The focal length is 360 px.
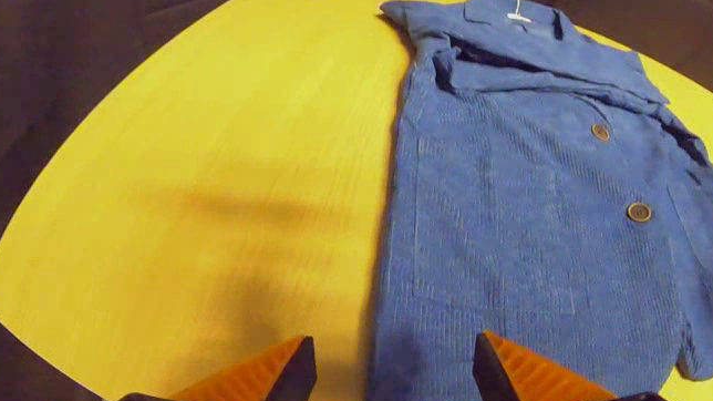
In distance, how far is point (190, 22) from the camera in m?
0.664

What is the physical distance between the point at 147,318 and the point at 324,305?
0.122 m

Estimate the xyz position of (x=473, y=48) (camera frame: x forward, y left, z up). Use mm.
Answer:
(333, -120, 187)

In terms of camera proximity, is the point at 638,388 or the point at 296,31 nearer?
the point at 638,388

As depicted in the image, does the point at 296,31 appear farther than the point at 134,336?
Yes

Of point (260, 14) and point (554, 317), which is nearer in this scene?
point (554, 317)

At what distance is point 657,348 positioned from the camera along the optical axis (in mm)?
157

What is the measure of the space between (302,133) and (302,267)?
0.130 m

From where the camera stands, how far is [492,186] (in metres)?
0.247

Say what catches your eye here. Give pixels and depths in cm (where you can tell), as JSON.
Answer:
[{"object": "small white neck label", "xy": [517, 16]}, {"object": "yellow table", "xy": [216, 180], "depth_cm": 25.7}]

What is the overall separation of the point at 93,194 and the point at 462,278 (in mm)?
309

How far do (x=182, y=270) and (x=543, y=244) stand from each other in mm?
248

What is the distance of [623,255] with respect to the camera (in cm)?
20.8

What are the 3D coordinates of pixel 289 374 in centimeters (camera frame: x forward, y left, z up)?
(11.2, 2.6, -7.0)

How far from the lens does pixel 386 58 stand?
0.357 m

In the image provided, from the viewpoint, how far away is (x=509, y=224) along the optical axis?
0.752ft

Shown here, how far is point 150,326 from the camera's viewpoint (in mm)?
190

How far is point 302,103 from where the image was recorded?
1.013 feet
